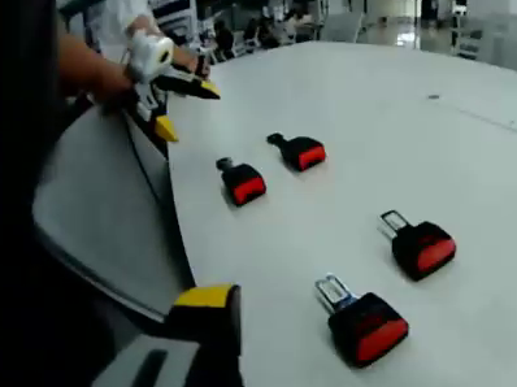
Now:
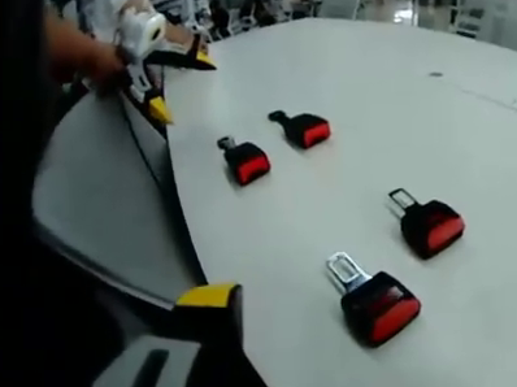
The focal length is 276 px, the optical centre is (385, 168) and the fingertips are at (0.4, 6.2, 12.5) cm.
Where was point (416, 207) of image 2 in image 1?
[408, 228]
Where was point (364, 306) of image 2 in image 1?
[352, 327]
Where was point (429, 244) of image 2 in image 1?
[419, 266]
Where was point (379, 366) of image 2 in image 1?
out of view
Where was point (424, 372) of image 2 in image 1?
out of view
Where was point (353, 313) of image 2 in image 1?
[341, 333]
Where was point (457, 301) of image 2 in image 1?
[449, 321]
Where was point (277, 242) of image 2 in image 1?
[270, 262]
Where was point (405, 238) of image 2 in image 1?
[396, 259]
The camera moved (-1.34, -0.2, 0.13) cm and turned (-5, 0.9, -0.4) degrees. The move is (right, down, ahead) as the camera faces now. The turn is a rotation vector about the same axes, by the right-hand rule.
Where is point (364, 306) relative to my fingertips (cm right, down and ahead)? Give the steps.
Same point in image 1: (352, 327)
Lens distortion: too large to triangulate
Depth ≈ 18.0 cm
Right of the camera ≈ -1.4 cm
Down from the camera ≈ 9.9 cm
From the fingertips = (right, down, depth) - fingertips = (-1.4, 9.9, 18.0) - (0.4, 6.2, 12.5) = (-1.8, 3.7, 5.5) cm
Between the fingers? no
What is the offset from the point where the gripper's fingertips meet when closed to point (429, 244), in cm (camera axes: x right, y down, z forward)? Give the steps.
Same point in image 1: (419, 266)
Lens distortion: small
With the camera's turn undone = (419, 266) rotated by (5, -0.9, 0.4) degrees = (413, 240)
Disparity in x = 413 - 429 = -16 px
Pixels from centre = 413 - 385 = 28 px
Depth = (focal length · move right - pixels from centre · move ahead) / disparity = (276 · (-1.34) - 28 · 0.13) / (-16) = (-369.84 - 3.64) / (-16) = -373.48 / (-16) = 23.3 cm
Right of the camera ≈ 3.9 cm
Down from the camera ≈ 6.7 cm
From the fingertips = (right, down, depth) - fingertips = (3.9, 6.7, 23.3) - (0.4, 6.2, 12.5) = (3.5, 0.5, 10.8) cm
Between the fingers? no
